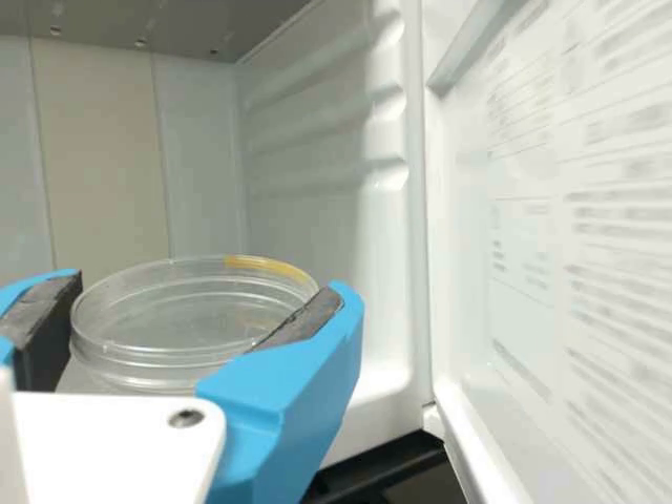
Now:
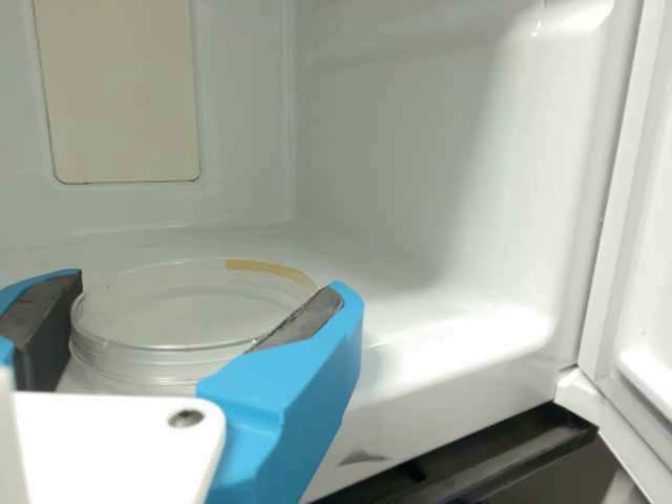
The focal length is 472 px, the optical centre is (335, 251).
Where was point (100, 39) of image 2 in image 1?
[97, 195]
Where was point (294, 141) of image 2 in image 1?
[247, 251]
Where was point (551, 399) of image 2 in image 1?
[421, 427]
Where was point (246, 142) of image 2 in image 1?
[208, 255]
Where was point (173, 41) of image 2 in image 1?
[151, 191]
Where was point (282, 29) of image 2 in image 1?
[232, 173]
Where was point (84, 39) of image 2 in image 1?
[85, 196]
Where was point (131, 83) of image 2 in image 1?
[120, 223]
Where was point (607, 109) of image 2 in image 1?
[418, 234]
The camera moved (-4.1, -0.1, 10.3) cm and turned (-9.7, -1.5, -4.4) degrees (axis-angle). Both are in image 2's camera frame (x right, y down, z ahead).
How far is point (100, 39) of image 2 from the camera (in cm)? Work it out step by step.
Match in image 1: (97, 195)
Lens distortion: small
Corrected for the turn = (97, 195) rotated by (9.7, 1.5, 4.4) degrees = (112, 94)
Disparity in y = 94 - 39 = 55 px
Pixels from centre = 94 - 251 = -157 px
Depth = (focal length * move down - pixels from centre * move ahead) / disparity = (472 * (-0.1) - (-157) * 10.3) / 55 = (-47.2 - (-1617.1)) / 55 = 1569.9 / 55 = 28.5 cm
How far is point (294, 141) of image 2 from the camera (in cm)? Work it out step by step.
Match in image 1: (247, 251)
Lens distortion: small
Corrected for the turn = (247, 251) rotated by (9.7, 1.5, 4.4) degrees = (262, 164)
Disparity in x = 262 - 294 = -32 px
Pixels from centre = 262 - 335 = -73 px
Depth = (focal length * move right - pixels from centre * move ahead) / disparity = (472 * (-4.1) - (-73) * 10.3) / (-32) = (-1935.2 - (-751.9)) / (-32) = -1183.3 / (-32) = 37.0 cm
